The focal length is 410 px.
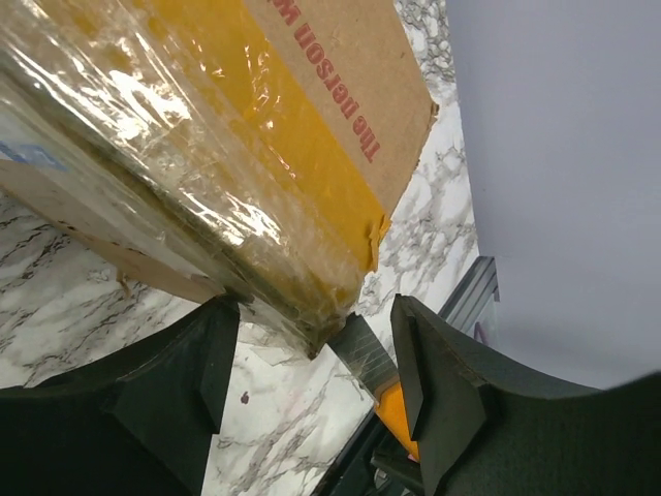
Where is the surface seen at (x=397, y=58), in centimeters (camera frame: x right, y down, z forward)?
(2.5, -7.7, 16.0)

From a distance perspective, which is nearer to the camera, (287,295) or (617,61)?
(287,295)

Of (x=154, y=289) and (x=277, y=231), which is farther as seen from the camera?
(x=154, y=289)

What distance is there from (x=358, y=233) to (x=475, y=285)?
0.543 metres

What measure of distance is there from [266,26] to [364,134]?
5.0cm

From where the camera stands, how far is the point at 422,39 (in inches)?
18.13

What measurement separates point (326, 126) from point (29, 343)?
7.00 inches

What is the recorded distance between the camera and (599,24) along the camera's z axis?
0.445 metres

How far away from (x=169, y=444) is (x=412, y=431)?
66 mm

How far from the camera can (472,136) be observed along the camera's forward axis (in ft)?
1.924

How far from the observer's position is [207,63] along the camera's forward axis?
0.354 ft

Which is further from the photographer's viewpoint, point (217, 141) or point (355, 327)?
point (355, 327)

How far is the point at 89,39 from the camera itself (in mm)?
87

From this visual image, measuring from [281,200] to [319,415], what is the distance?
300mm

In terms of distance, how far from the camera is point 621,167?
0.505m

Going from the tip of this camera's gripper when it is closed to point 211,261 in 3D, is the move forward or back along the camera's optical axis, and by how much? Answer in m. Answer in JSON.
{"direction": "back", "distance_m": 0.035}

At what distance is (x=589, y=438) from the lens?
4.2cm

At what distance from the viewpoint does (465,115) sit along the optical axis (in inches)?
22.74

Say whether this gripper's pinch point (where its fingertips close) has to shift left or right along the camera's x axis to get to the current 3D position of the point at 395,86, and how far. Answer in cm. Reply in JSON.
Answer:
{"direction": "right", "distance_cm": 3.1}

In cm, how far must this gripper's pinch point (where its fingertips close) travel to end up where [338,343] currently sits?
2.5

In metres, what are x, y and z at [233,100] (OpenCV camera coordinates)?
(-0.028, -0.043, 0.114)

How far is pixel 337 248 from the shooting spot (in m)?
0.141

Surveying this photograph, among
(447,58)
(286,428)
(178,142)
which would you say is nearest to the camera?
(178,142)

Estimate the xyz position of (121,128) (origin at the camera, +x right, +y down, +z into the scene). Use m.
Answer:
(-0.050, -0.029, 0.094)

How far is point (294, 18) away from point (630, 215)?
0.569 m

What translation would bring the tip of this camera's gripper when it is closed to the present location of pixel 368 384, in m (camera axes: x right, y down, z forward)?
(0.022, 0.039, 0.029)

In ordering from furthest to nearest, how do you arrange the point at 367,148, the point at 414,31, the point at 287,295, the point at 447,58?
1. the point at 447,58
2. the point at 414,31
3. the point at 367,148
4. the point at 287,295
